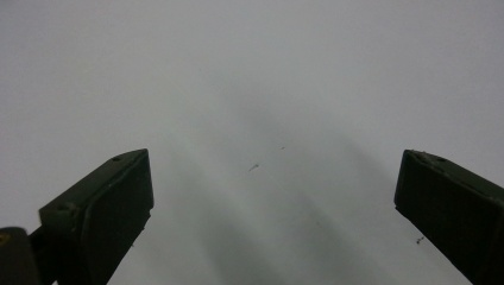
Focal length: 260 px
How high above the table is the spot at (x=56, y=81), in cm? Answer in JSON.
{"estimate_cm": 0}
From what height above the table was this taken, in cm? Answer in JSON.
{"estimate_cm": 13}
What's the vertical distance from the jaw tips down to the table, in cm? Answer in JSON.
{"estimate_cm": 3}
